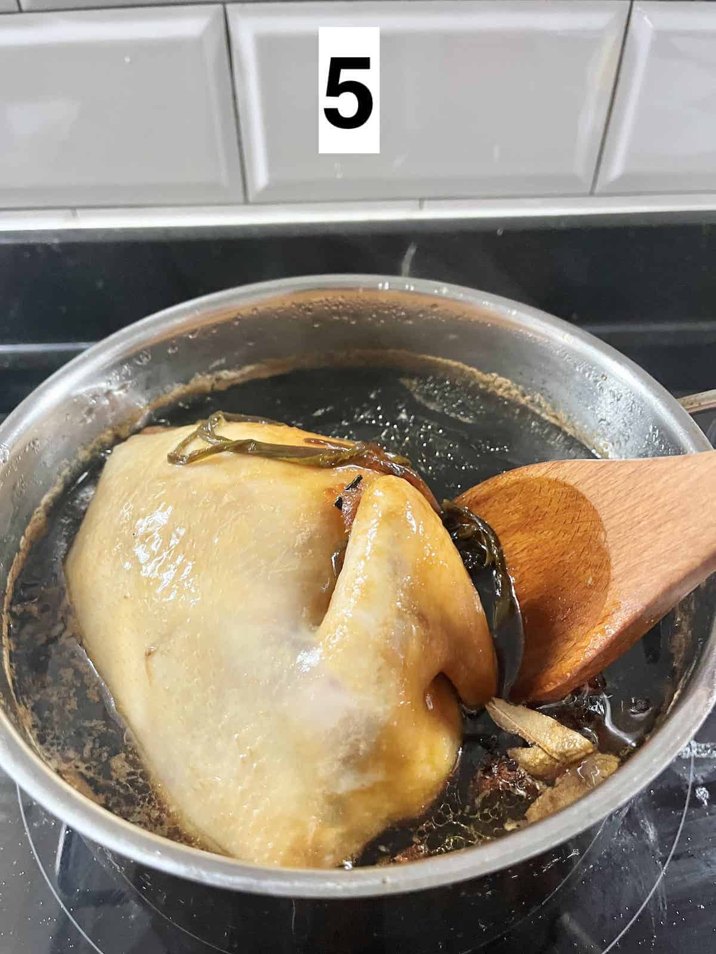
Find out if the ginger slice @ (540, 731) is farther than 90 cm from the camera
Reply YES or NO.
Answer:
NO
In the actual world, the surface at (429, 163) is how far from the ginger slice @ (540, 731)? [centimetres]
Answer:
25.4 cm
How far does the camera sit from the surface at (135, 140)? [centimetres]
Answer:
49.5 cm
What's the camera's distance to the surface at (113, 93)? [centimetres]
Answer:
48.1 cm
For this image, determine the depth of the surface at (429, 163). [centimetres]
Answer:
50.6 cm
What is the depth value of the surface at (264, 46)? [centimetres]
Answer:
46.8 cm
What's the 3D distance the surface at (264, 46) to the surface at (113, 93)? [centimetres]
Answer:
6.7 cm
